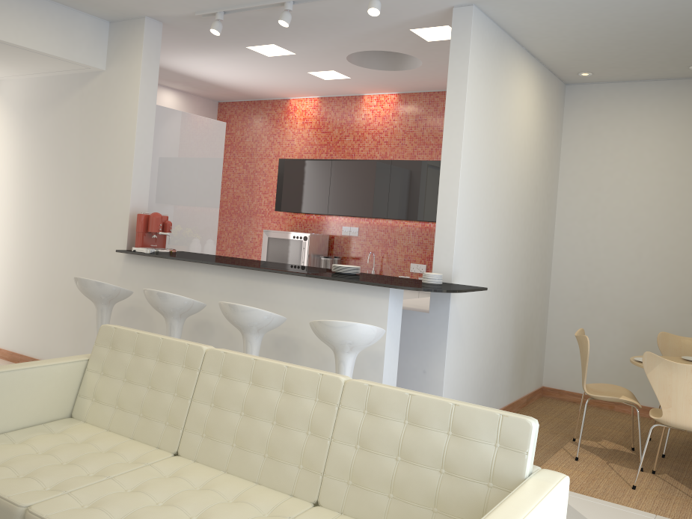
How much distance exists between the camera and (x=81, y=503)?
8.36 ft

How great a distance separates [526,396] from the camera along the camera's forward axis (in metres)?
6.33

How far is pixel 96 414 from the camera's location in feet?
11.1

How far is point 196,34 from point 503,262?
3.42 metres

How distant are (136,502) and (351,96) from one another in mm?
6317

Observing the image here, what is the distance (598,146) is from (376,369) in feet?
12.1

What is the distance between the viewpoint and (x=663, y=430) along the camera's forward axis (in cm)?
462

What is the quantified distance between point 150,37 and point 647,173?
15.5ft

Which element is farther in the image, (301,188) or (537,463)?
(301,188)

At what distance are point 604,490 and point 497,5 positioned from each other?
3335 millimetres

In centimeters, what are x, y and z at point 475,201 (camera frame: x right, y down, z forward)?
(96, -43, 491)

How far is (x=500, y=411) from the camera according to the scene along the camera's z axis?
7.85 feet

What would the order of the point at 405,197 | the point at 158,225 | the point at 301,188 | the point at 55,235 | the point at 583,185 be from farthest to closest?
1. the point at 301,188
2. the point at 405,197
3. the point at 583,185
4. the point at 55,235
5. the point at 158,225

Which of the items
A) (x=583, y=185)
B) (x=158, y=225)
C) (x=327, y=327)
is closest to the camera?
(x=327, y=327)

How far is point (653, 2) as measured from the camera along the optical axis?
4295 mm

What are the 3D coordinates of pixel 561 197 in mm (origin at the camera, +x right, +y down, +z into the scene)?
(2195, -629, 6700)

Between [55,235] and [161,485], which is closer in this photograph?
[161,485]

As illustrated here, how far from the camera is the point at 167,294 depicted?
14.9ft

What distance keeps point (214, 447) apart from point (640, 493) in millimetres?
2876

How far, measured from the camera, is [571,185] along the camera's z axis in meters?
6.65

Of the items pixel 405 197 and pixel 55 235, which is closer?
pixel 55 235

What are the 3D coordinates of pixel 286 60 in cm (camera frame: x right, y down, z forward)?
(-61, -202, 666)

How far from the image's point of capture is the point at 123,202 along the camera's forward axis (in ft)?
18.5
